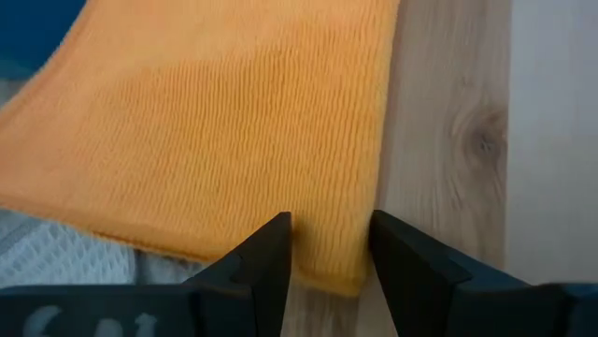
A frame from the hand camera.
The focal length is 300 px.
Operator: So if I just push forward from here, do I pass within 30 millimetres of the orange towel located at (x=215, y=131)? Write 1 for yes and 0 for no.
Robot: 0
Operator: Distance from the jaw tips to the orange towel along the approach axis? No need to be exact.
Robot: about 32 millimetres
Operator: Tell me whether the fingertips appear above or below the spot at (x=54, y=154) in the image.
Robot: below
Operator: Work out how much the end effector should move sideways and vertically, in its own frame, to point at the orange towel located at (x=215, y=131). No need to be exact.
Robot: 48 millimetres left, 27 millimetres up
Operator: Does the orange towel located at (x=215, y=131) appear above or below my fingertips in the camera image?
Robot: above
